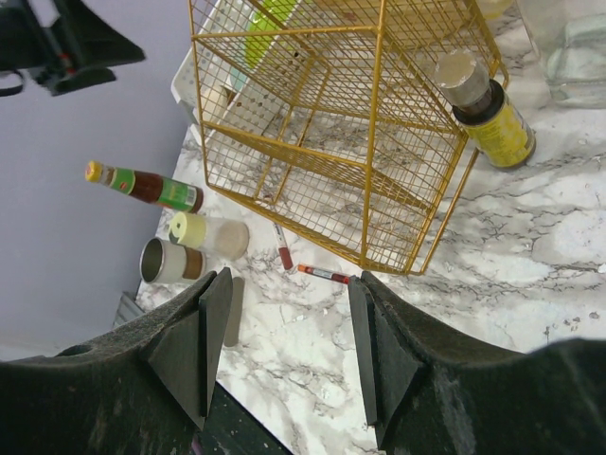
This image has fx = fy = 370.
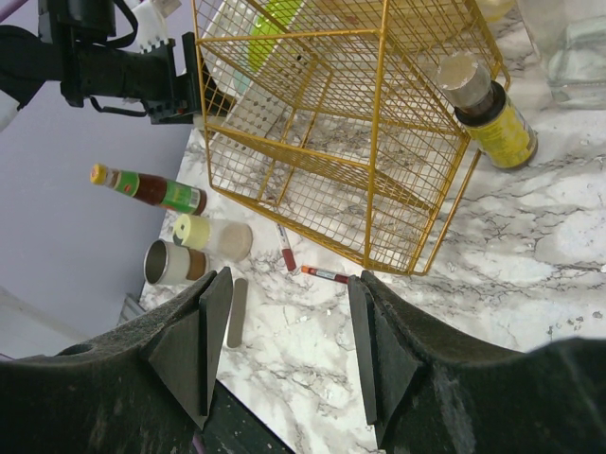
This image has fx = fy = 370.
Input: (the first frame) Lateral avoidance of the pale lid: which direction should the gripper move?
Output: left
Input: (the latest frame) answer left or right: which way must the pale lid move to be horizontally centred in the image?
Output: left
